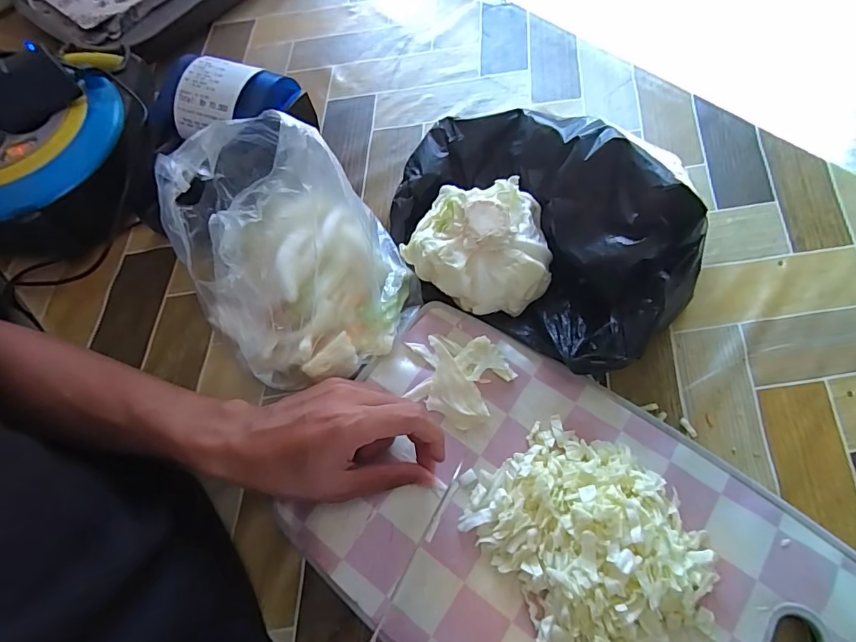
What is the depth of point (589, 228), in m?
0.316
